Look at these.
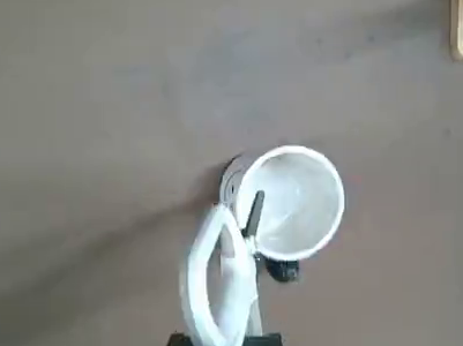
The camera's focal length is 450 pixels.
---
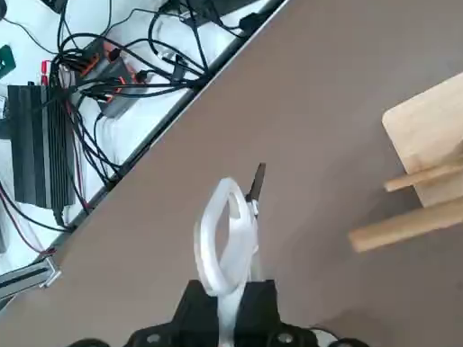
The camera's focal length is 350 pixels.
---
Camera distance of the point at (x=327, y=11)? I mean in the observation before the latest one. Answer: 45.1 cm
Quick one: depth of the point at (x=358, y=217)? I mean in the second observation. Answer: 46.4 cm
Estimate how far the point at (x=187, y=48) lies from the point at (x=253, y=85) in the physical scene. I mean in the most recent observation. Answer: 13.8 cm
